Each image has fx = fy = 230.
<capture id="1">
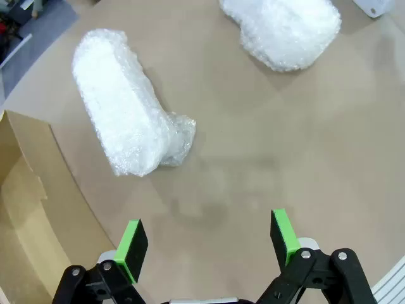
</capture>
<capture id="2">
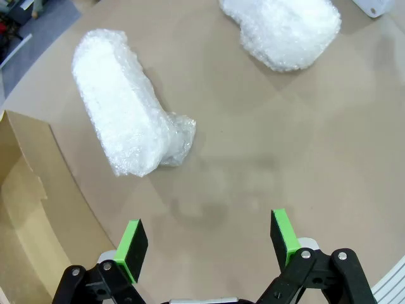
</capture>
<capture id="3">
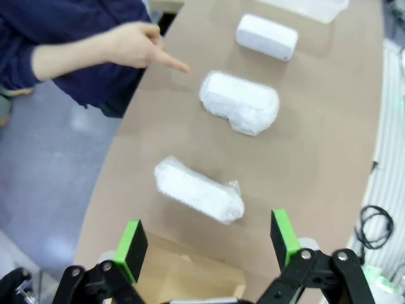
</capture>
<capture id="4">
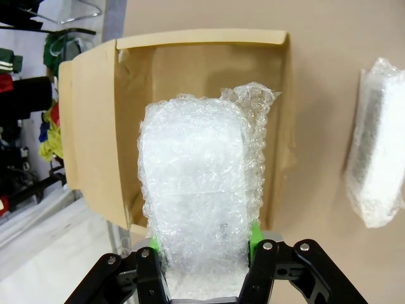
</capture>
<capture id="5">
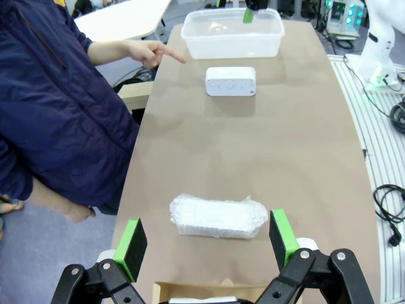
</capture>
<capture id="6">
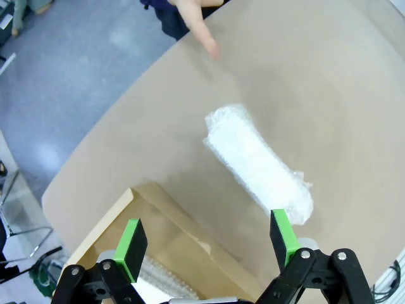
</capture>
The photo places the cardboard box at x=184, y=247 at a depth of 35 centimetres.
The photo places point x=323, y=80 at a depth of 34 centimetres.
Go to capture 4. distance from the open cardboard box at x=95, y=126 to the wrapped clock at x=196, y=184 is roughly 24 centimetres
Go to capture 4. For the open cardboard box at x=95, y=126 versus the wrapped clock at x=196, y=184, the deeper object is the open cardboard box.
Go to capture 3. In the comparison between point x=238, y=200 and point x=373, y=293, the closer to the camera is point x=238, y=200.
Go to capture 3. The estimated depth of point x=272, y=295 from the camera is 7 centimetres.
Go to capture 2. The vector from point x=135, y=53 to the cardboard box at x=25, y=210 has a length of 30 centimetres.
